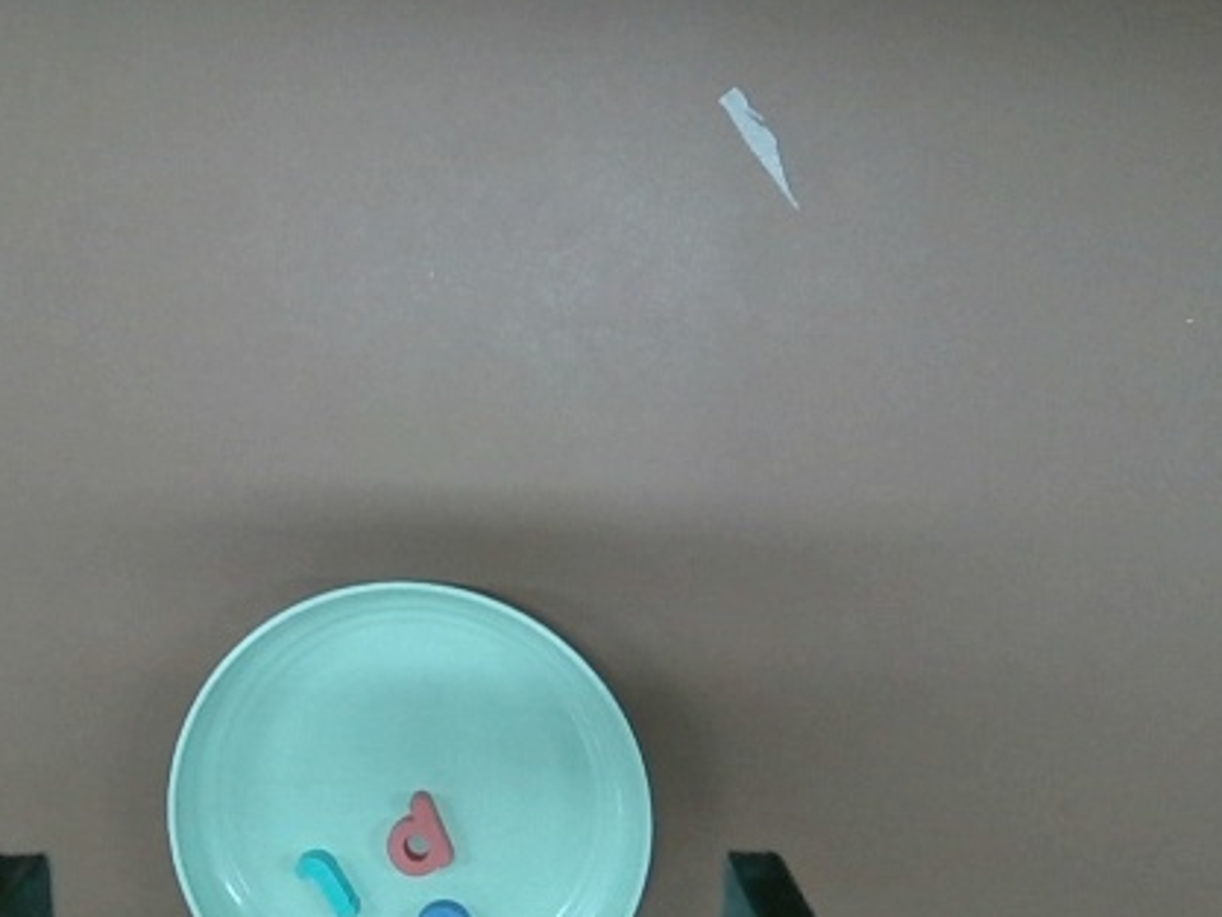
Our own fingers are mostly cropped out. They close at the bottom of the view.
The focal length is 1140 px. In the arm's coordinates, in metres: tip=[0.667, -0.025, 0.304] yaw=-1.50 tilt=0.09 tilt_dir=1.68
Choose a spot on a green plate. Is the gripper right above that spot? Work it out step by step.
Green plate: pixel (385, 692)
Where the gripper would land: (507, 528)
Error right in the image: about -0.052 m
Error up in the image: about -0.068 m
Image right, in the arm's axes = (cos(yaw), sin(yaw)) = (cos(-1.50), sin(-1.50)) = (0.071, -0.997)
Image up, in the arm's axes = (-sin(yaw), cos(yaw)) = (0.997, 0.071)
Move = error right * image right + error up * image up = -0.052 * (0.071, -0.997) + (-0.068) * (0.997, 0.071) = (-0.071, 0.047) m
Goal = tip + move = (0.667, -0.025) + (-0.071, 0.047) = (0.596, 0.022) m
Distance to move = sqrt((-0.071)^2 + 0.047^2) = 0.085 m
Lined up (within 0.02 m)? 0.085 >= 0.02, so no
